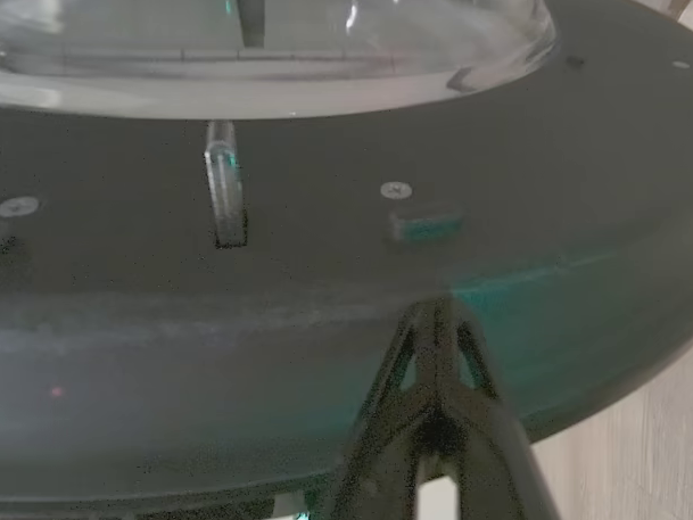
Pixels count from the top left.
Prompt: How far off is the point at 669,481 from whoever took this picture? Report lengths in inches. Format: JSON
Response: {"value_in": 27.6}

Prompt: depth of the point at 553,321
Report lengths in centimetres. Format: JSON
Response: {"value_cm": 11.7}

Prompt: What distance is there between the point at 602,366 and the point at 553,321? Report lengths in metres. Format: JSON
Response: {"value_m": 0.019}

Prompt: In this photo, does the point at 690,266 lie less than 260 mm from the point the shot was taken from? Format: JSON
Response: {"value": true}

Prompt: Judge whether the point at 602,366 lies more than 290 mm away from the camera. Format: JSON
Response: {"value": false}

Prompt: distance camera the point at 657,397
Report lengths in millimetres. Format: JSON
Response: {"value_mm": 719}

